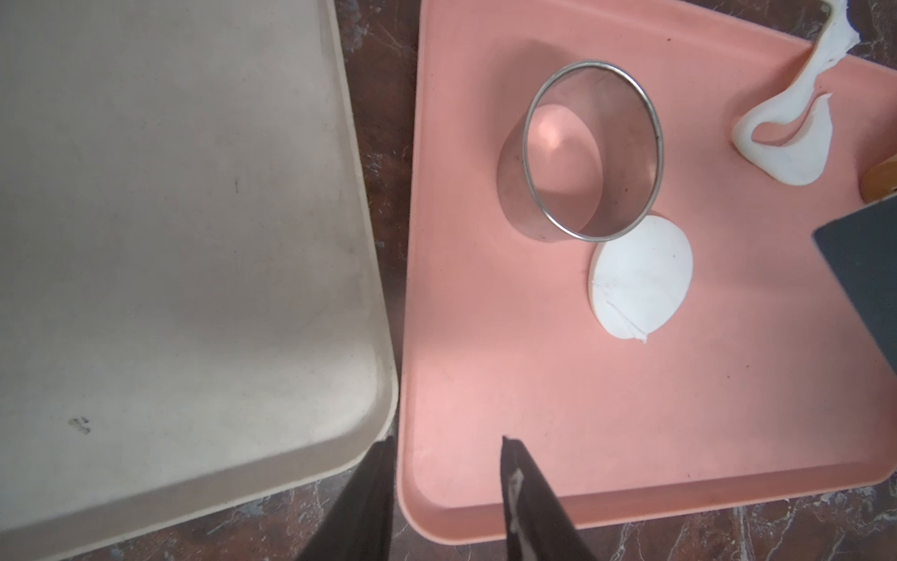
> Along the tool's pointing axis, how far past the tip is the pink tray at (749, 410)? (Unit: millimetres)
Roughly 88mm
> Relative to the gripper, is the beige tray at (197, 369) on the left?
Yes
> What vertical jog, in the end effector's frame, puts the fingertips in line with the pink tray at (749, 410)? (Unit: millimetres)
Down 81mm
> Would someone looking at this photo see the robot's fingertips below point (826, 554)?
No
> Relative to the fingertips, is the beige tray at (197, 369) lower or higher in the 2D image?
Higher
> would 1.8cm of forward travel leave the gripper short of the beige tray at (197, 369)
Yes
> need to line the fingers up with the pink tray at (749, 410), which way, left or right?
Right
